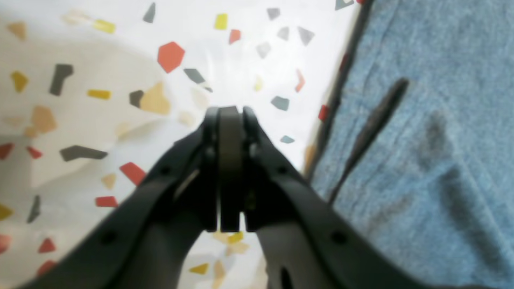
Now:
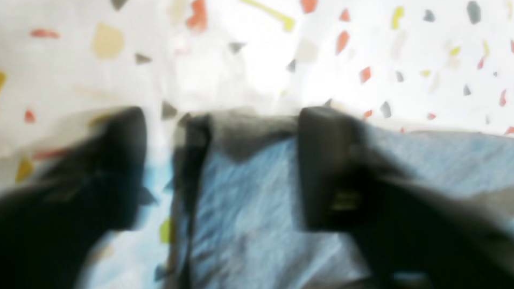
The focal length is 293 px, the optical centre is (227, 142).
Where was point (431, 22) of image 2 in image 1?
out of view
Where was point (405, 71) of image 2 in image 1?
out of view
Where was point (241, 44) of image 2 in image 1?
out of view
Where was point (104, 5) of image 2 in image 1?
out of view
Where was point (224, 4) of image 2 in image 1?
out of view
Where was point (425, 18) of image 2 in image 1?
out of view
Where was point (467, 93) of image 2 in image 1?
out of view
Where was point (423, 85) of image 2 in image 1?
out of view
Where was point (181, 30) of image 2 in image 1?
out of view
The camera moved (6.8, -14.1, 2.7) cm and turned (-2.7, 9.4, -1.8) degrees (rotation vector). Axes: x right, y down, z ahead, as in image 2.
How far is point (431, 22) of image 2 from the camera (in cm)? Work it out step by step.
Same point in image 1: out of view, so can't triangulate
Depth ≈ 16.2 cm
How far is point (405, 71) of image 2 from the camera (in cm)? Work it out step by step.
Same point in image 1: out of view, so can't triangulate
Depth ≈ 16.1 cm
